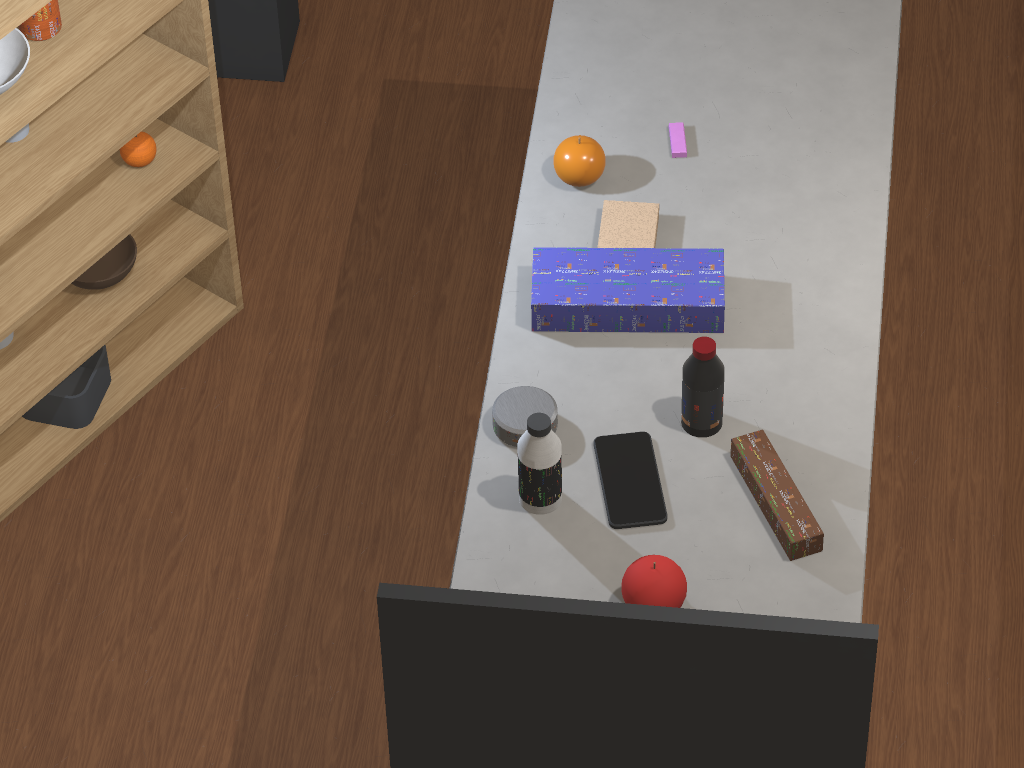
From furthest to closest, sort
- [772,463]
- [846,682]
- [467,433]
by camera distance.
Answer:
[467,433] > [772,463] > [846,682]

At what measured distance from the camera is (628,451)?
4.167m

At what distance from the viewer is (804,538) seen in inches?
158.48

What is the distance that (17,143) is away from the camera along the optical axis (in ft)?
16.669

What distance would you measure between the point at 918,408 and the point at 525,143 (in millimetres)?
939

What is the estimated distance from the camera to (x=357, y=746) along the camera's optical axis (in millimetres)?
4968

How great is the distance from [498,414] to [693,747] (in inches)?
29.22

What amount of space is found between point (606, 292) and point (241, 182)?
1668 millimetres

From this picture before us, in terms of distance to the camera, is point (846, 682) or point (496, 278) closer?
point (846, 682)

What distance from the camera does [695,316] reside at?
4297mm

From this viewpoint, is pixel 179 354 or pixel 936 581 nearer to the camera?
pixel 936 581

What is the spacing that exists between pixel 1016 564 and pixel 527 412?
1.306 metres

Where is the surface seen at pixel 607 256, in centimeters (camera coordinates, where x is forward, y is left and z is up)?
(434.8, -12.9, 17.2)

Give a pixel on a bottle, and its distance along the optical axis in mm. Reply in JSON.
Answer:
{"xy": [539, 466], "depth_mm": 4040}

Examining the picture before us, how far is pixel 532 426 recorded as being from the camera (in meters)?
4.014

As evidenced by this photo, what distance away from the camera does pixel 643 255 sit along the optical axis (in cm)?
434.8

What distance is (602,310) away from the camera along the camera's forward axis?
429.4 cm

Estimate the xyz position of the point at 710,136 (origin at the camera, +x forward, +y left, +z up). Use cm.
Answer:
(458.3, -28.2, 35.2)
